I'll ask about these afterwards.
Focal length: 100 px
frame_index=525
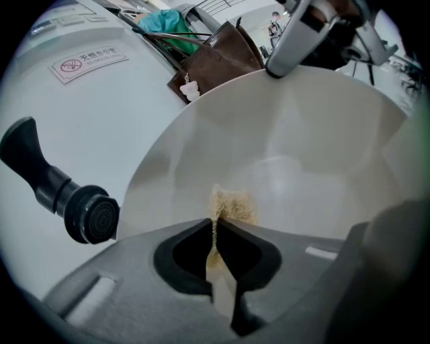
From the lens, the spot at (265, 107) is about 11 cm away.
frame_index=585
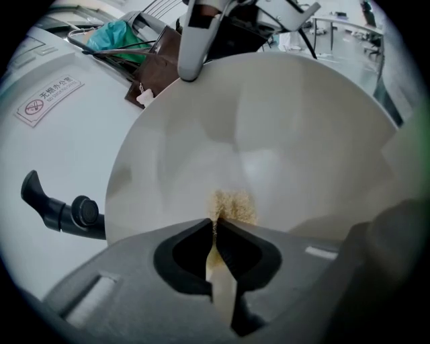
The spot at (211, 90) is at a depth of 12 cm.
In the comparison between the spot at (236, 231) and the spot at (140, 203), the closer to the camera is the spot at (236, 231).
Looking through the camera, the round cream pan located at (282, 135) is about 11 cm away.
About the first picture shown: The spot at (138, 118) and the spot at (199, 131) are 22 cm apart.
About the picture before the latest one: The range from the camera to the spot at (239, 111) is 12 cm.
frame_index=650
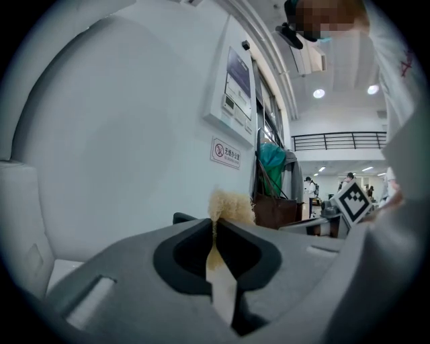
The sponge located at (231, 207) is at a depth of 12 cm.
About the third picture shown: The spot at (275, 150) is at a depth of 78 cm.
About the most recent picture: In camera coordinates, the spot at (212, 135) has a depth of 47 cm.
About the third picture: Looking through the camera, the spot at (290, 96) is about 362 cm away.
